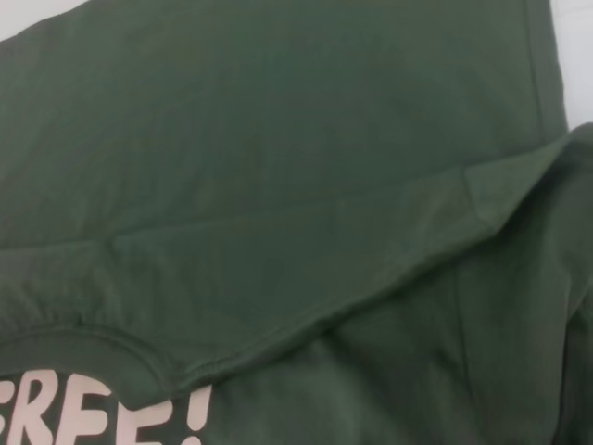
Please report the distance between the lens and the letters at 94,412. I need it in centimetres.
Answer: 29.6 cm.
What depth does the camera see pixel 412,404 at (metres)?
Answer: 0.225 m.
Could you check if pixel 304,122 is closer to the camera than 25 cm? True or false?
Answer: False.
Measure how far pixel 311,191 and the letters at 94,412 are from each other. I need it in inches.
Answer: 6.4 in.
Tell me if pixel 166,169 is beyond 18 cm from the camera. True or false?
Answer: True.
